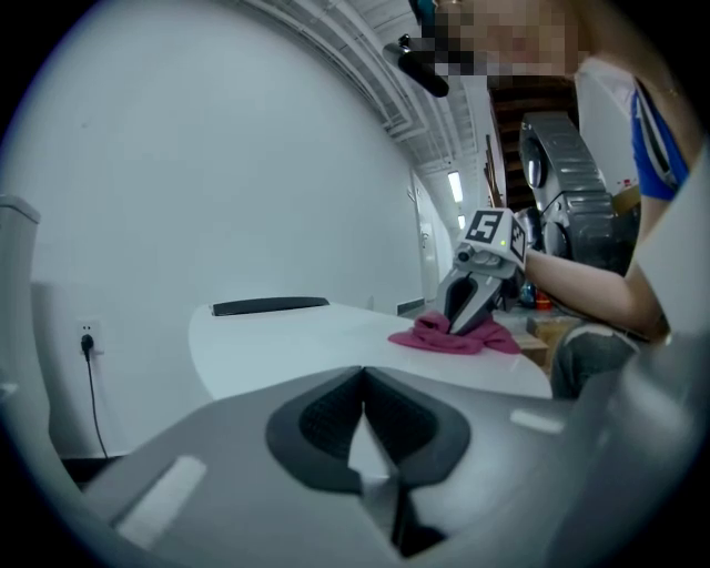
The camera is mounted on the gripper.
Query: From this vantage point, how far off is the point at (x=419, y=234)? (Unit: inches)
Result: Close to 88.2 inches.
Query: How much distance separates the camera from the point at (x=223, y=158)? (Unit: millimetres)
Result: I'd estimate 439 millimetres.
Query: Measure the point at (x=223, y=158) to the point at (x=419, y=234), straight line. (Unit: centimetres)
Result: They're about 228.2 centimetres apart.
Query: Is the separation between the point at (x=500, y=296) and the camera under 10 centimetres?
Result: no
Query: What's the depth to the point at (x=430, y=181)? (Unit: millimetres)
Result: The point at (x=430, y=181) sits about 3109 millimetres away.
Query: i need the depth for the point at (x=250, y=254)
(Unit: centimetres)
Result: 55.5 centimetres, roughly.
